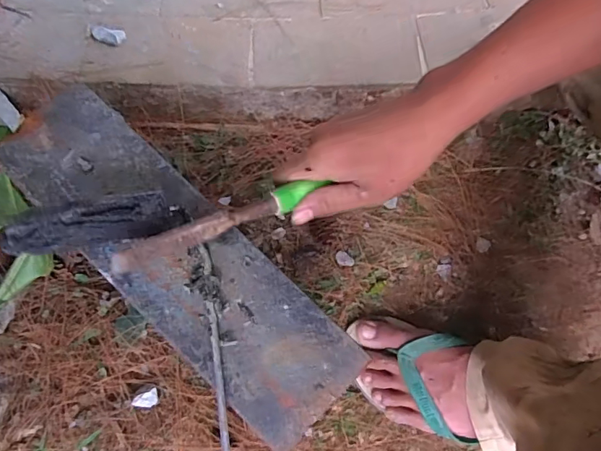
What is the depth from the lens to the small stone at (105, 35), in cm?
57.7
